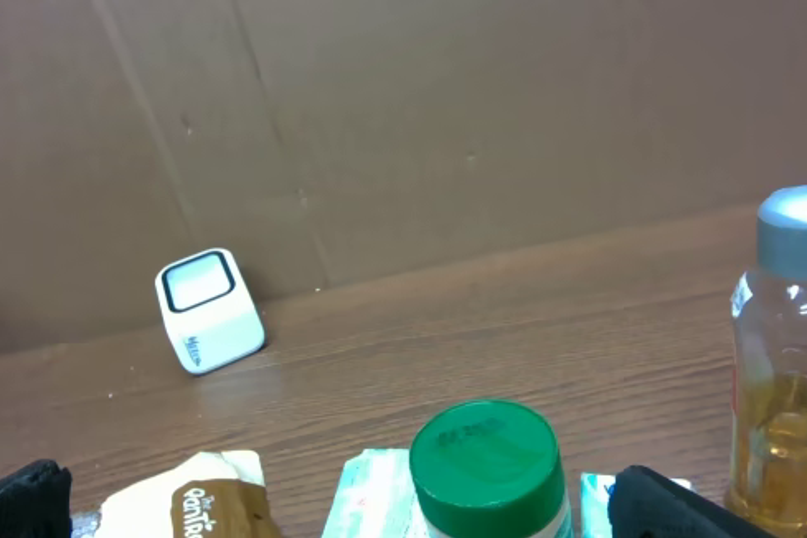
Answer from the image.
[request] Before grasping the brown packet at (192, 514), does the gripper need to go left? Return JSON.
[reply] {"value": true}
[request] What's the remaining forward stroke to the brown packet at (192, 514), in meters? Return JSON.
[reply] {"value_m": 0.172}
